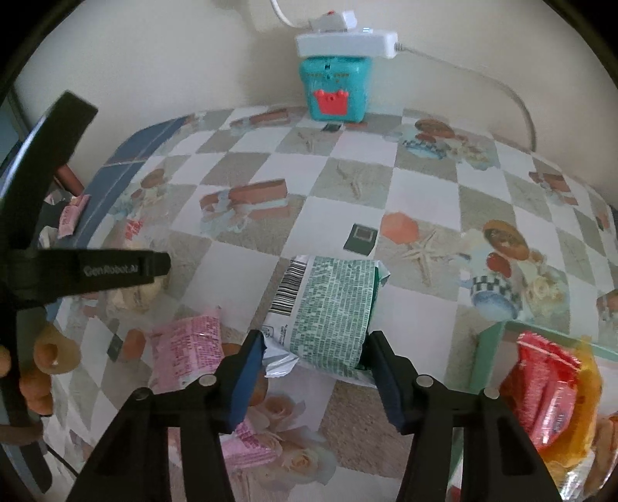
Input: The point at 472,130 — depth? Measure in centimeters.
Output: 23.1 cm
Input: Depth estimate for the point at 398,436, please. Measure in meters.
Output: 0.111 m
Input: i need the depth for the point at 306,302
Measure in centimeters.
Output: 11.3 cm
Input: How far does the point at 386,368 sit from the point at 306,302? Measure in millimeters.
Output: 49 mm
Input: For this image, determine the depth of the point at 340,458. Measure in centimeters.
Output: 11.0 cm
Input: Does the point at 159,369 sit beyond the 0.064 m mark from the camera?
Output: yes
